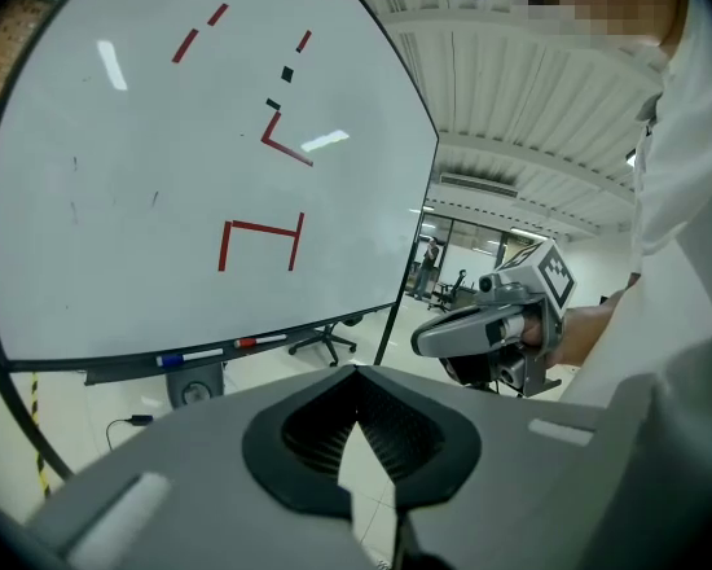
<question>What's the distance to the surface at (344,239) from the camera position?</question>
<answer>Looks like 50.1 cm.</answer>
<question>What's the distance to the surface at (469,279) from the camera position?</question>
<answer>Looks like 434.7 cm.</answer>
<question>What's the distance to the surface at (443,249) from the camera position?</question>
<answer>Looks like 438.1 cm.</answer>
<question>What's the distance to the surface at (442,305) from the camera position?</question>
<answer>Looks like 405.5 cm.</answer>
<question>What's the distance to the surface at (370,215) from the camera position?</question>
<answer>Looks like 55.7 cm.</answer>
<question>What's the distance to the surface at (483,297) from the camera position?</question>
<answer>Looks like 21.1 cm.</answer>
